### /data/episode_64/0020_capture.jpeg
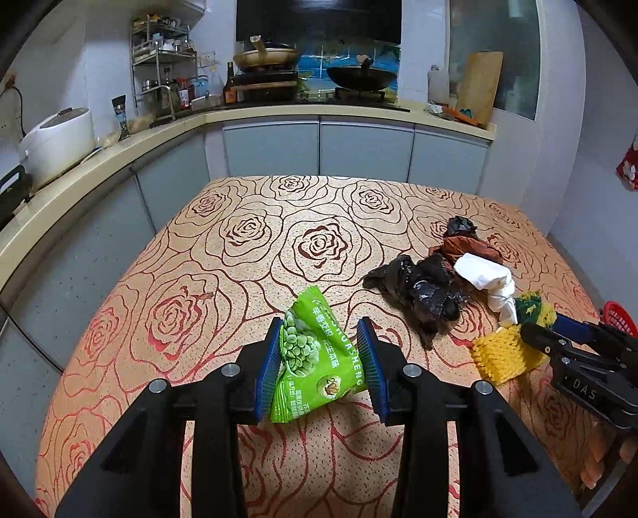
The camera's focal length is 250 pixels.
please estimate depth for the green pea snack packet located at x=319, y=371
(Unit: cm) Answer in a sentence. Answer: The depth of the green pea snack packet located at x=319, y=371 is 10.0 cm.
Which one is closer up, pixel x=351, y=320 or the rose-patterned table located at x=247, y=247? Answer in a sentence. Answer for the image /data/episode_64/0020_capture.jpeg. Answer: Of pixel x=351, y=320 and the rose-patterned table located at x=247, y=247, the camera is closer to pixel x=351, y=320.
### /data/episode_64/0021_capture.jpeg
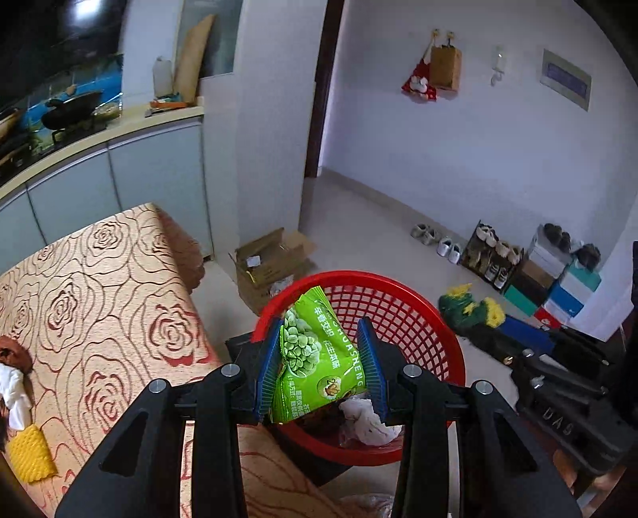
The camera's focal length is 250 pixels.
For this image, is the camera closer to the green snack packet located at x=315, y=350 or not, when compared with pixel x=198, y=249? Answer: Yes.
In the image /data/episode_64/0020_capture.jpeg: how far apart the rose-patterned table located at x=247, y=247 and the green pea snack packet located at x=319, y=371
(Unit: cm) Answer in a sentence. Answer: Going straight from the rose-patterned table located at x=247, y=247 to the green pea snack packet located at x=319, y=371 covers 20.1 cm.
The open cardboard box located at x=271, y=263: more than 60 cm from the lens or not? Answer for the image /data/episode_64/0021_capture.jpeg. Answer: Yes.
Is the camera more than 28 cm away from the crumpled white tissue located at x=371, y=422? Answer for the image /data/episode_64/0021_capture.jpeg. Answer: No.
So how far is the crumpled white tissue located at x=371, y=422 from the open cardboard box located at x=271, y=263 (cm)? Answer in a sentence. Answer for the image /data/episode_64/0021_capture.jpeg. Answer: The 3D distance between the crumpled white tissue located at x=371, y=422 and the open cardboard box located at x=271, y=263 comes to 81.7 cm.
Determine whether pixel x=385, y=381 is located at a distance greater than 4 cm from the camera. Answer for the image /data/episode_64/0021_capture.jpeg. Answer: Yes.
